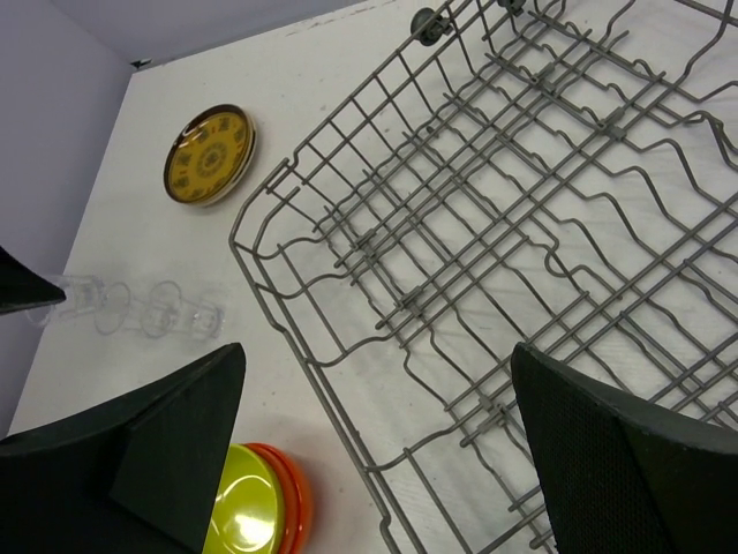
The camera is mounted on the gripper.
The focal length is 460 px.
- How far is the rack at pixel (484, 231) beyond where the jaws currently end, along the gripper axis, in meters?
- approximately 0.217 meters
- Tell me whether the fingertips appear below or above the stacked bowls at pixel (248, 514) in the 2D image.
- above
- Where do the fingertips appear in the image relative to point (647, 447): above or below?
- above
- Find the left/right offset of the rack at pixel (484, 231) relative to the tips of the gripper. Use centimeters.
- right: 9.7 centimeters
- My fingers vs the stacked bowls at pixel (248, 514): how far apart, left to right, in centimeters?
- left: 11.0 centimeters
